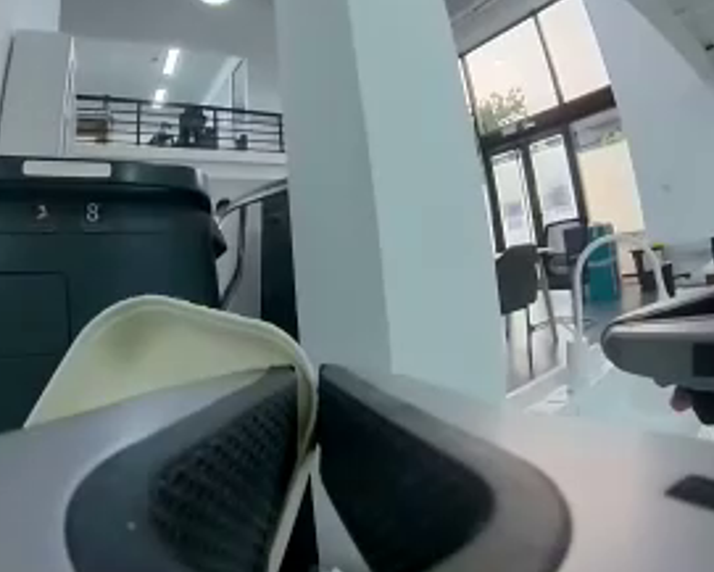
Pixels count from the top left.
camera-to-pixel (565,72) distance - 4.56 metres
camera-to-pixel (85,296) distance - 0.54 metres
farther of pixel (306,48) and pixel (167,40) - Pixel (167,40)
